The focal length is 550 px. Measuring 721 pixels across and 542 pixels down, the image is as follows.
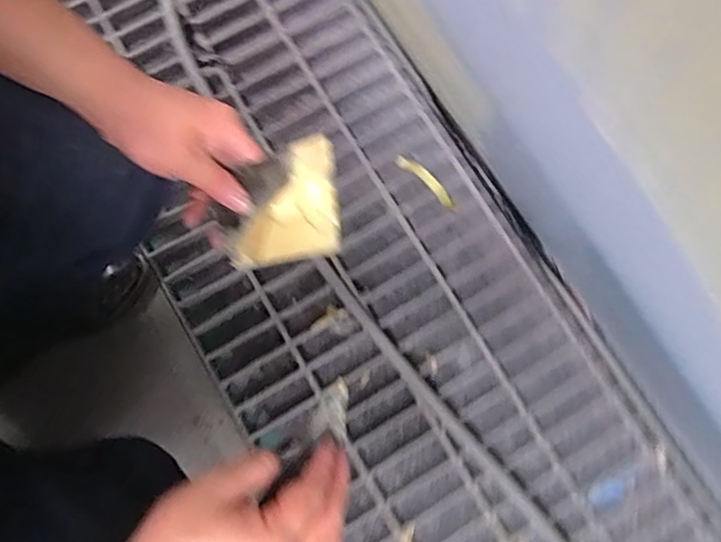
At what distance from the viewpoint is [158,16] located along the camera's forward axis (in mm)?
834

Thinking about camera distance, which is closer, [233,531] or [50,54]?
[233,531]

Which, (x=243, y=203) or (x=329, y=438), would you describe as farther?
(x=243, y=203)

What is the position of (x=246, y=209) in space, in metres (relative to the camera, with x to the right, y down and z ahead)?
(-0.082, -0.044, 0.403)

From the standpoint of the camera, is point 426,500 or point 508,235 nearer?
point 426,500

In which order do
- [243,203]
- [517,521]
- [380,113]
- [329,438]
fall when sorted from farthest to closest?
[380,113] > [517,521] > [243,203] > [329,438]

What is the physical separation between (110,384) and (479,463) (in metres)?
0.484

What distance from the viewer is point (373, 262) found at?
2.497ft

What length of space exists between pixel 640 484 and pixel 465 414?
234mm

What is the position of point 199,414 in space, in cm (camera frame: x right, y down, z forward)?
(-20.6, 18.5, 69.5)

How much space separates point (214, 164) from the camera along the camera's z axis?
386 mm

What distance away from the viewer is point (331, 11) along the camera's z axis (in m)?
0.849

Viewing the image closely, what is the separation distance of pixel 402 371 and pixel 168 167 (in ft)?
1.361

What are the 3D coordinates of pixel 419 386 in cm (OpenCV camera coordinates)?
(7.6, 14.9, 69.2)

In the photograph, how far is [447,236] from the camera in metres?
0.764

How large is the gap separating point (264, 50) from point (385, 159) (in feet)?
0.804

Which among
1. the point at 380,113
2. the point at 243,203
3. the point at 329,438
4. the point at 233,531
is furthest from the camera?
the point at 380,113

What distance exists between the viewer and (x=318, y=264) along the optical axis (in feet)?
2.399

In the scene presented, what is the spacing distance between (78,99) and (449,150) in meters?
0.519

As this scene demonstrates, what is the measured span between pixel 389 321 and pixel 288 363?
5.72 inches

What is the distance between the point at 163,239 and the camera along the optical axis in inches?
30.04

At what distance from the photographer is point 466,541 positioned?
0.654 meters

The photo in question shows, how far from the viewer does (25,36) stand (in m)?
0.344
